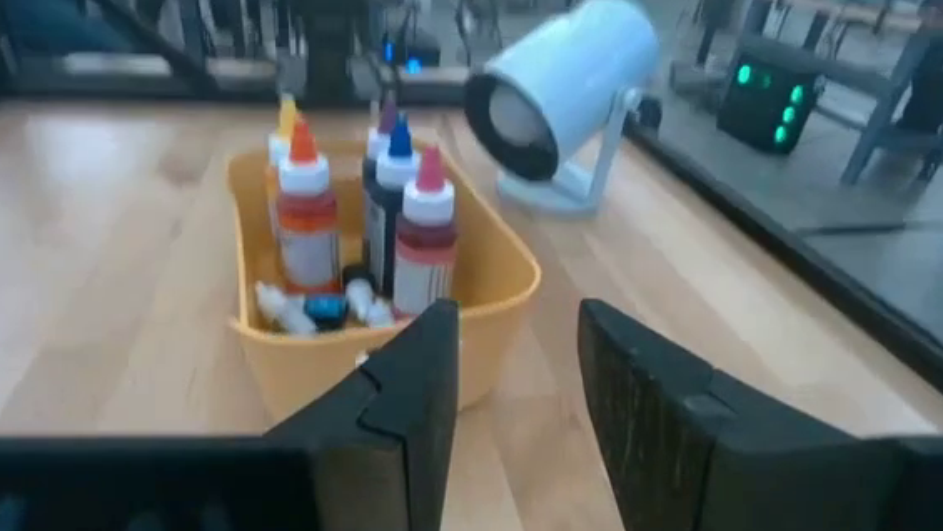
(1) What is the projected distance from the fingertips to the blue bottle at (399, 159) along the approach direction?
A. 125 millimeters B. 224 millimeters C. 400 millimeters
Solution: B
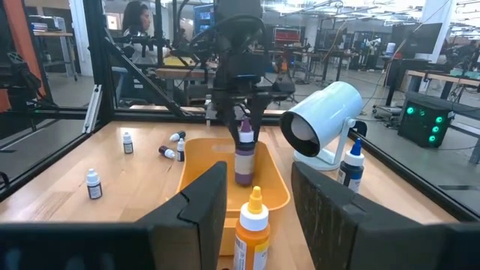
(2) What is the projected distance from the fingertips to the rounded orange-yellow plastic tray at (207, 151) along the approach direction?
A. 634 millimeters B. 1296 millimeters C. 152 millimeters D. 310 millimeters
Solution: D
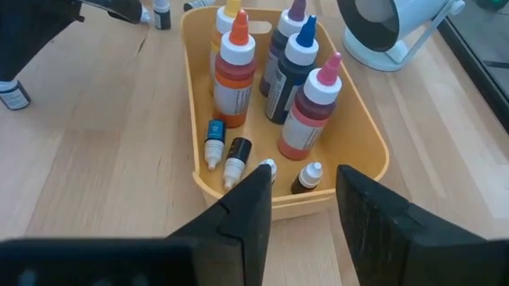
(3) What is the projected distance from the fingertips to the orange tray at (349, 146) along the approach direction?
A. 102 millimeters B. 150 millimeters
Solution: B
